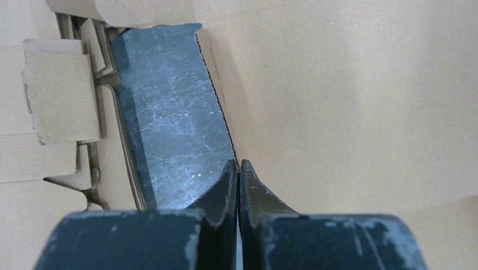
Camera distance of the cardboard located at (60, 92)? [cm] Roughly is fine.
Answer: 23cm
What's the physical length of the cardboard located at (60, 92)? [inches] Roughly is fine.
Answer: 3in
